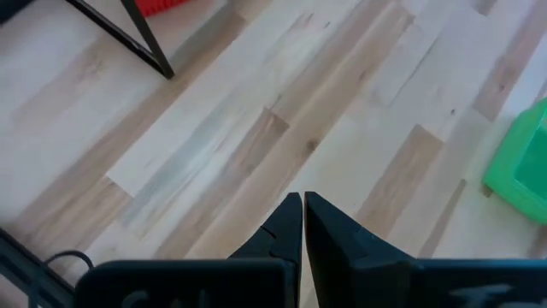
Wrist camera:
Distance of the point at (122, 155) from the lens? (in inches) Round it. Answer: 13 in
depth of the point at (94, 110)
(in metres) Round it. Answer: 0.33 m
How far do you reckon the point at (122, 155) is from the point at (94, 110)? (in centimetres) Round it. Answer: 7 cm
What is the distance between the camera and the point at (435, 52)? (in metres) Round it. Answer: 0.40 m
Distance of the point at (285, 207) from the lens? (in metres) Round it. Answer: 0.09 m
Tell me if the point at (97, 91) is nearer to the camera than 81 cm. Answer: yes
